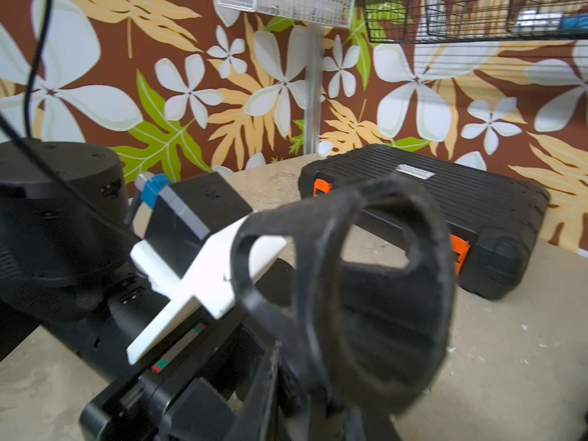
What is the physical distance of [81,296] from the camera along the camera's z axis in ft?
0.488

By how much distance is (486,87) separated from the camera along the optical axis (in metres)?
0.446

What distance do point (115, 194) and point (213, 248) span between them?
95 millimetres

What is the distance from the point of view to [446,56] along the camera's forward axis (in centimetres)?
48.1

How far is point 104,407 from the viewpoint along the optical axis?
10.5 cm

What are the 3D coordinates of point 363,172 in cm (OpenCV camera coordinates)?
(12.9, -8.2, 44.9)

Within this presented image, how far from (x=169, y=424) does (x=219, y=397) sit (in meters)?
0.021

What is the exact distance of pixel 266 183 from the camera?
60.5 centimetres

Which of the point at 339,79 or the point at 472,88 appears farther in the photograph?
the point at 339,79

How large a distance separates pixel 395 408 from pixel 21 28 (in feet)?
2.115

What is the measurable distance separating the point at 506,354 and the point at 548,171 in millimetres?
349

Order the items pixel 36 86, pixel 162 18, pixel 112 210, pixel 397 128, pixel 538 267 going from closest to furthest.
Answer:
pixel 112 210 → pixel 538 267 → pixel 36 86 → pixel 162 18 → pixel 397 128

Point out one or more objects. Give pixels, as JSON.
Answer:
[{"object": "black tool case", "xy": [432, 201]}, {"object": "clip", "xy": [374, 298]}]

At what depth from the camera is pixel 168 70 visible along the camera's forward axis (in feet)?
1.762

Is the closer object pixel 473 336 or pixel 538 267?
pixel 473 336

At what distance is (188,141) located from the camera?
619 mm

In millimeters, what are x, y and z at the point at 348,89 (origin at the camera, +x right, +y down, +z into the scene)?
(154, -344, 688)

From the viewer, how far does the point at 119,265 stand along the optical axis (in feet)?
0.513
